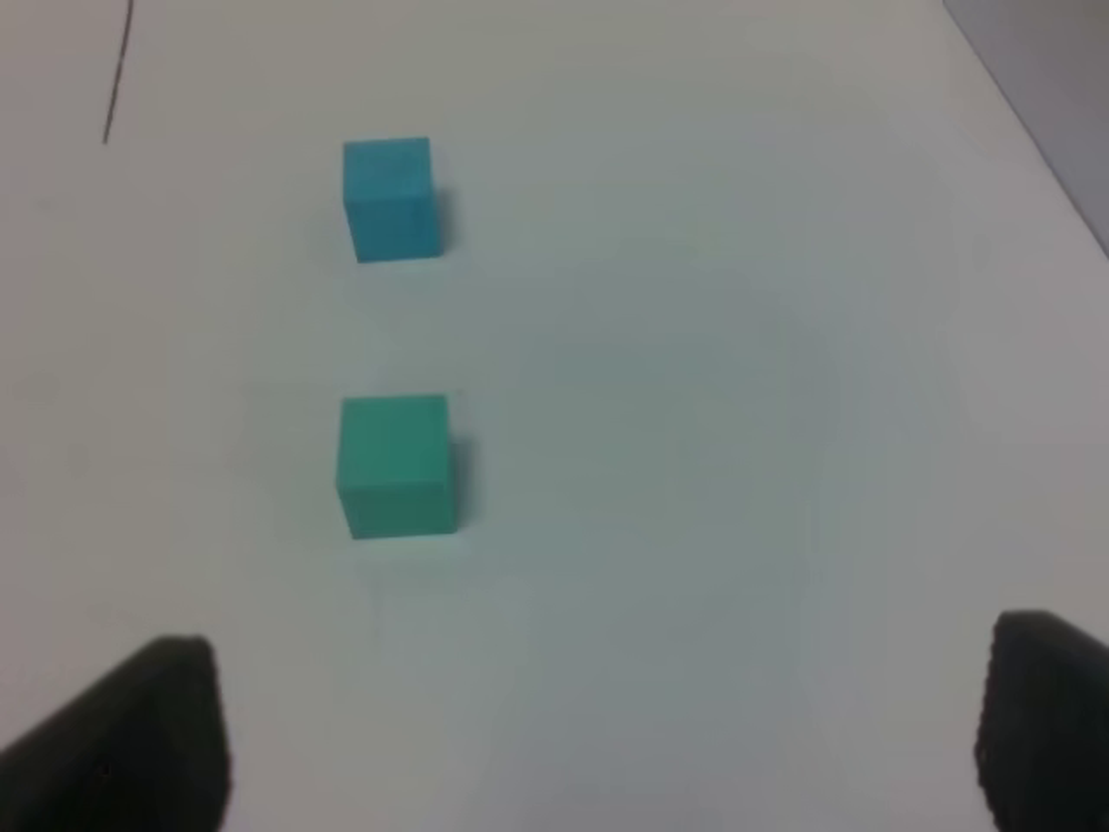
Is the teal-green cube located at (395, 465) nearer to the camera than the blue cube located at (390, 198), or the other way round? Pretty sure it's the teal-green cube.
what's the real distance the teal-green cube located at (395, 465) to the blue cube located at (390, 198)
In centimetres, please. 14.7 cm or so.
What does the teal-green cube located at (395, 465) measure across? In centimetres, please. 4.2 cm wide.
